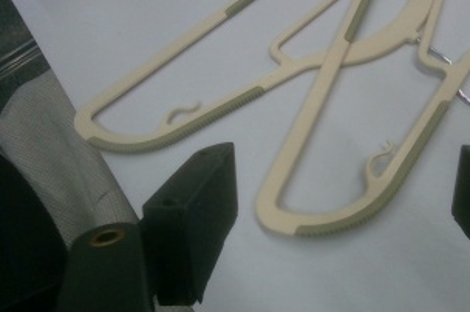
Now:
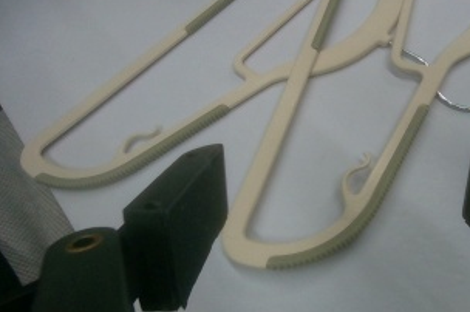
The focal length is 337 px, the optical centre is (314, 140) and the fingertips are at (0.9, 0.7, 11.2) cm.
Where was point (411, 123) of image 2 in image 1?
[432, 118]
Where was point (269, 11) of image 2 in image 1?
[305, 1]
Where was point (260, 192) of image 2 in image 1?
[291, 168]
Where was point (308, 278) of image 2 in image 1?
[331, 247]
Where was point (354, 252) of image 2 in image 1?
[373, 228]
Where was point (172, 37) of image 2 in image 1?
[213, 19]
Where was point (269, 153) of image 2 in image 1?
[301, 134]
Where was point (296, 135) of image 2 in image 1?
[325, 119]
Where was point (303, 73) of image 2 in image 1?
[335, 63]
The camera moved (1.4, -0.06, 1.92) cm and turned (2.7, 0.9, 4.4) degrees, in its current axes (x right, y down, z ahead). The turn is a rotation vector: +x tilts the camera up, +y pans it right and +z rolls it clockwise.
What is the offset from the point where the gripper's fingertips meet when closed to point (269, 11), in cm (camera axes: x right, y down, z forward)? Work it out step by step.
Match in image 1: (305, 1)
Lens distortion: small
Without the rotation = (305, 1) rotated by (-2.7, -0.9, -4.4) degrees = (290, 20)
Parallax in x = 290 - 269 = 21 px
Pixels from centre = 290 - 314 = -24 px
Depth = (focal length * move right - pixels from centre * move ahead) / parallax = (337 * 1.4 - (-24) * 1.92) / 21 = (471.8 - (-46.08)) / 21 = 517.88 / 21 = 24.7 cm
Right of the camera = (x - centre x) * depth / focal length = (269 - 314) * 24.7 / 337 = -3.3 cm
Down from the camera = (y - centre y) * depth / focal length = (11 - 140) * 24.7 / 337 = -9.5 cm
Offset = (right, down, depth) - fingertips = (-3.3, -9.5, 24.7) - (0.9, 0.7, 11.2) = (-4.2, -10.2, 13.5) cm
Between the fingers? no
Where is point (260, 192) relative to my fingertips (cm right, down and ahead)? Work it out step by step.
Match in image 1: (291, 168)
Lens distortion: small
Without the rotation = (291, 168) rotated by (-2.7, -0.9, -4.4) degrees = (288, 186)
Parallax in x = 288 - 260 = 28 px
Pixels from centre = 288 - 314 = -26 px
Depth = (focal length * move right - pixels from centre * move ahead) / parallax = (337 * 1.4 - (-26) * 1.92) / 28 = (471.8 - (-49.92)) / 28 = 521.72 / 28 = 18.6 cm
Right of the camera = (x - centre x) * depth / focal length = (260 - 314) * 18.6 / 337 = -3.0 cm
Down from the camera = (y - centre y) * depth / focal length = (192 - 140) * 18.6 / 337 = 2.9 cm
Offset = (right, down, depth) - fingertips = (-3.0, 2.9, 18.6) - (0.9, 0.7, 11.2) = (-3.9, 2.2, 7.4) cm
Between the fingers? no
